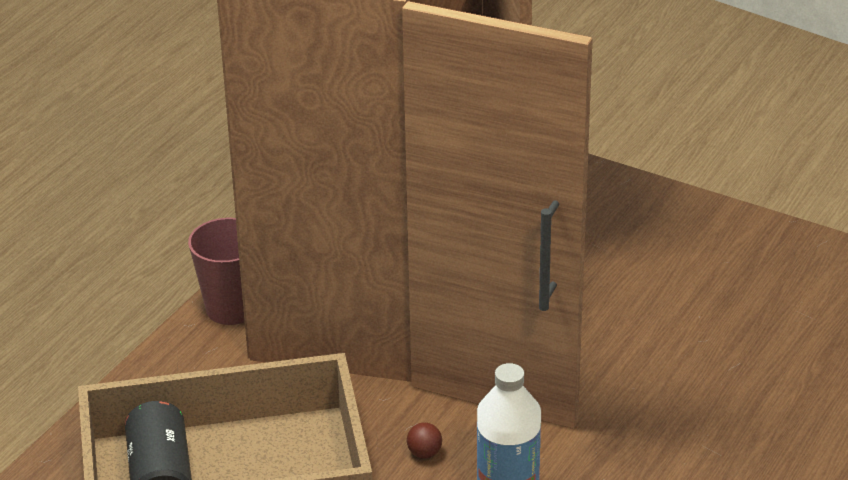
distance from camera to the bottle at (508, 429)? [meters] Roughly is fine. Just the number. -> 2.2
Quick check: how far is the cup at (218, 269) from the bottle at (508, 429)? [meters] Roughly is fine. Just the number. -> 0.5
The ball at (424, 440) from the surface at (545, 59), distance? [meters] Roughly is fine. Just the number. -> 0.5
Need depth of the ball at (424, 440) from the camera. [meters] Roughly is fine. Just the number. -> 2.3
